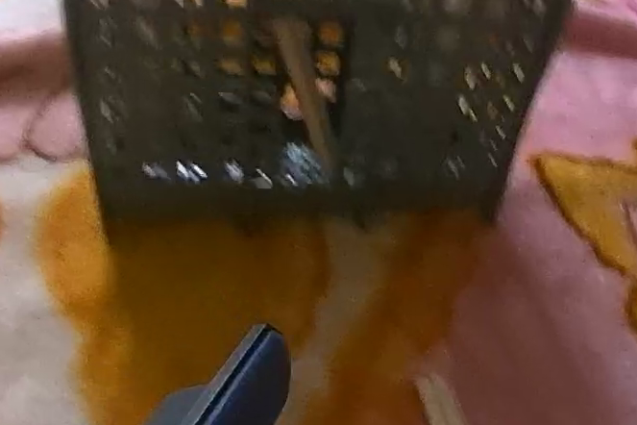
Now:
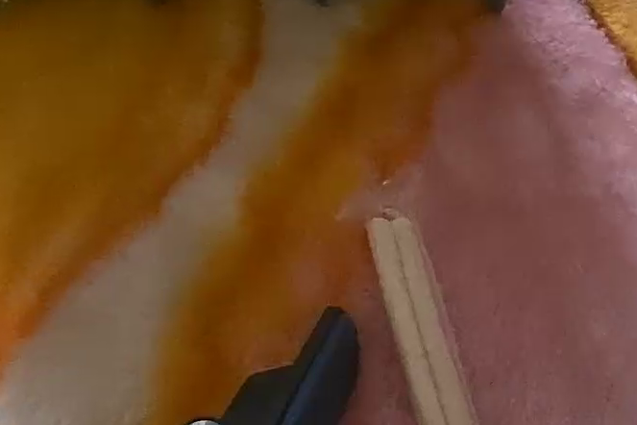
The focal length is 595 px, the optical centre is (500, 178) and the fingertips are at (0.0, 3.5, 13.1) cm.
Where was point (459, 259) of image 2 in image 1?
[480, 404]
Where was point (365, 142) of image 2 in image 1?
[407, 329]
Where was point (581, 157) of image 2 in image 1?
[561, 326]
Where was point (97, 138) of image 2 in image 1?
[221, 333]
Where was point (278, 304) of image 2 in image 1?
out of view
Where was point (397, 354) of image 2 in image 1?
out of view
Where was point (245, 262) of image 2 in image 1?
[336, 414]
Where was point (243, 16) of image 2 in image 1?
[310, 241]
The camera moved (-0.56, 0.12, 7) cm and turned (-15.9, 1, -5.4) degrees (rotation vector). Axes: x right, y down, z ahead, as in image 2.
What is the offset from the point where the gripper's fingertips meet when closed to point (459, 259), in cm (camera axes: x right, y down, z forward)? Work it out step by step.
Match in image 1: (480, 404)
Lens distortion: too large to triangulate
Depth by eye ≈ 13.6 cm
Right of the camera = (x − centre x) × depth ÷ focal length = (459 − 500) × 13.6 ÷ 595 = -0.9 cm
Down from the camera = (y − centre y) × depth ÷ focal length = (259 − 178) × 13.6 ÷ 595 = 1.9 cm
Offset = (right, down, depth) − fingertips = (-0.9, 1.9, 13.6) − (0.0, 3.5, 13.1) = (-0.9, -1.6, 0.5) cm
Would the fingertips close on that exact spot? maybe
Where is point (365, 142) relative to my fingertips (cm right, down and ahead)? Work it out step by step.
Match in image 1: (407, 329)
Lens distortion: small
With the camera's turn undone = (407, 329) rotated by (15.9, -1, 5.4) degrees = (393, 152)
Shift in x = 393 − 365 = 28 px
Pixels from centre = 393 − 500 = -107 px
Depth = (focal length × move right − pixels from centre × move ahead) ÷ shift = (595 × (-0.56) − (-107) × 7) ÷ 28 = (-333.2 − (-749)) ÷ 28 = 415.8 ÷ 28 = 14.8 cm
Right of the camera = (x − centre x) × depth ÷ focal length = (365 − 500) × 14.8 ÷ 595 = -3.4 cm
Down from the camera = (y − centre y) × depth ÷ focal length = (142 − 178) × 14.8 ÷ 595 = -0.9 cm
Offset = (right, down, depth) − fingertips = (-3.4, -0.9, 14.8) − (0.0, 3.5, 13.1) = (-3.4, -4.4, 1.7) cm
Would the fingertips close on that exact spot? no
